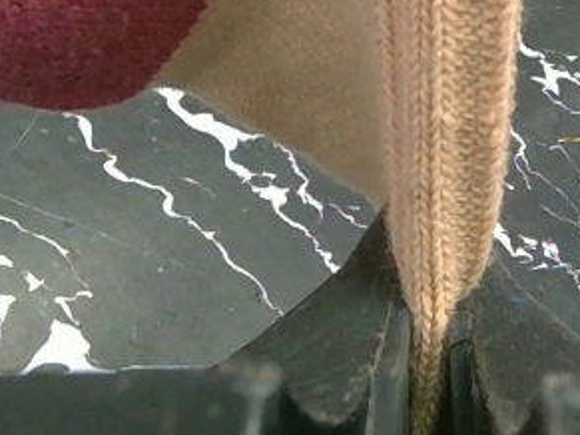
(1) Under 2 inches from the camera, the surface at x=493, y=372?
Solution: No.
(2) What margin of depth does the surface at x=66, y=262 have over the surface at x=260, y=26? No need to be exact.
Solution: 7 inches.
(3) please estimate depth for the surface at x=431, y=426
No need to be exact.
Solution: 4 inches.
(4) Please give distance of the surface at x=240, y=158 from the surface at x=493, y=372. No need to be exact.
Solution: 10 inches.
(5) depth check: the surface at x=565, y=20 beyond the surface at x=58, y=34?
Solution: Yes.
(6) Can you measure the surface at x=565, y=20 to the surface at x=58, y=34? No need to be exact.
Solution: 14 inches.
